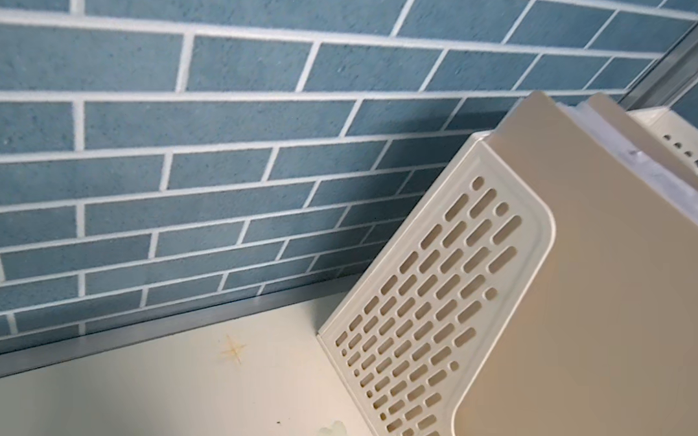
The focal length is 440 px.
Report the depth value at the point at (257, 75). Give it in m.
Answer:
0.300 meters
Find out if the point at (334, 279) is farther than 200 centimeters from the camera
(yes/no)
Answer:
No
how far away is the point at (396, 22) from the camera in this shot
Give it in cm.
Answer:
34.2 centimeters
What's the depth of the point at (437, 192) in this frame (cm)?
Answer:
38.0 centimeters
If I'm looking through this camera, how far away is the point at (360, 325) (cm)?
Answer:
46.7 centimeters
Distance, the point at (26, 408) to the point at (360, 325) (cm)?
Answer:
33.0 centimeters
